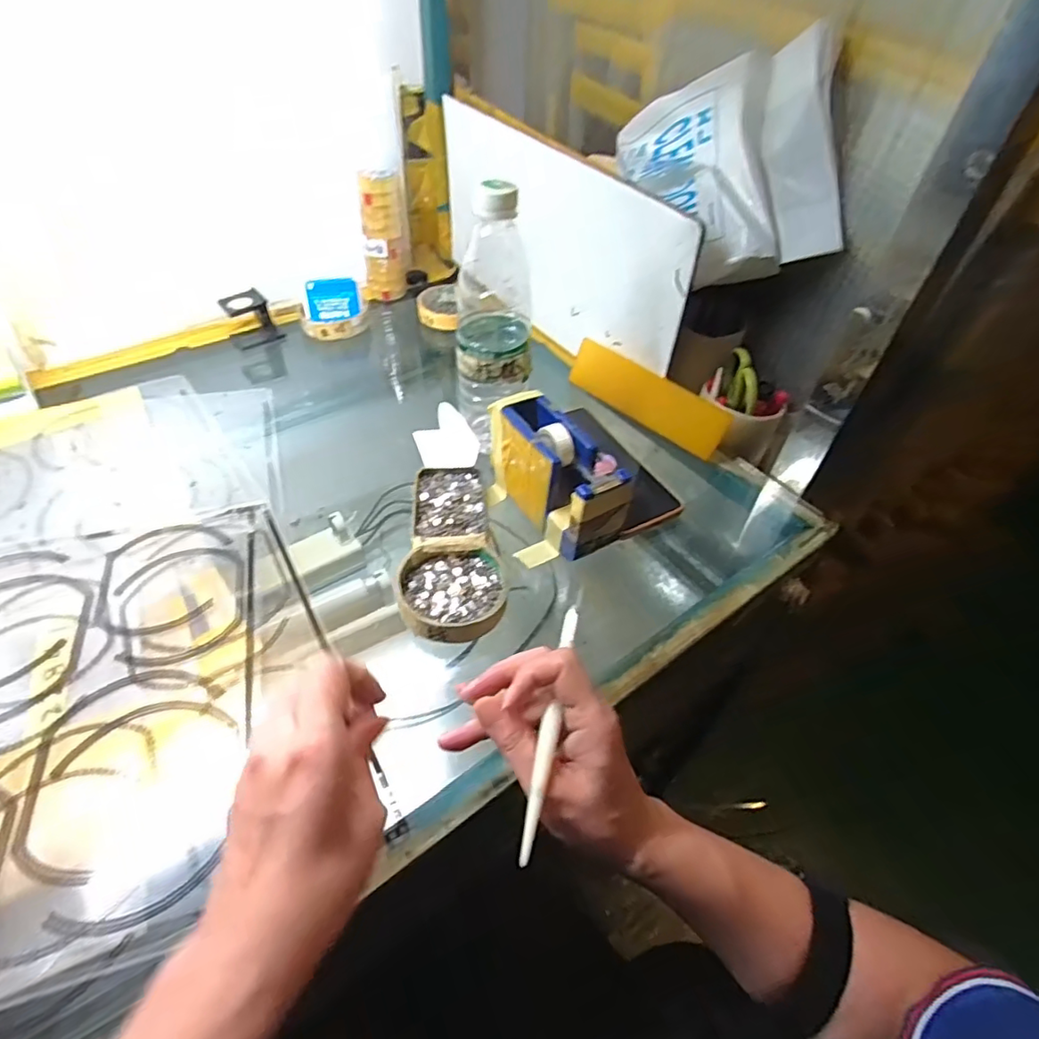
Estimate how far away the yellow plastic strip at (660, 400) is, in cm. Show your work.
Edges: (573, 360), (722, 439)
Real size across the line of sight ≈ 17.5 cm
Size in the image = √((722 - 573)² + (439 - 360)²) = 169 px
Focal length ≈ 580 px
Distance = focal length · real size / size in the image = 580 · 17.5 / 169 = 60.1 cm
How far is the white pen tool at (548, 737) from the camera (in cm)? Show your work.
Edges: (576, 609), (519, 867)
Real size across the line of sight ≈ 14.2 cm
Size in the image = √((576 - 519)² + (867 - 609)²) = 264 px
Distance = focal length · real size / size in the image = 580 · 14.2 / 264 = 31.2 cm
